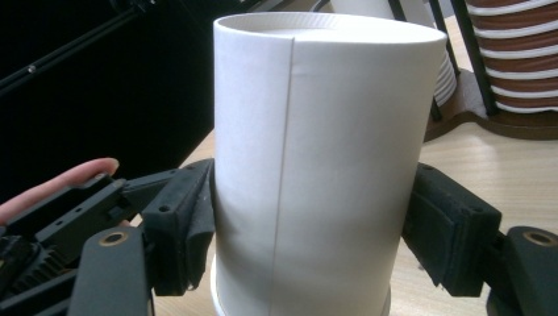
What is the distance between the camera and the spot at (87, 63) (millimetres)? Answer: Approximately 1103 millimetres.
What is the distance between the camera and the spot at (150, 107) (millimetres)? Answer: Approximately 1249 millimetres.
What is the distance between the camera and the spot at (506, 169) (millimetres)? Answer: Approximately 181 millimetres.
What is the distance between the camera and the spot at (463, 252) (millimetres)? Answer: Approximately 67 millimetres.
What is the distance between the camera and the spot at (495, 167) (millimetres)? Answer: Approximately 186 millimetres.
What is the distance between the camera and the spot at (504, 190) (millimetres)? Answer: Approximately 172 millimetres.
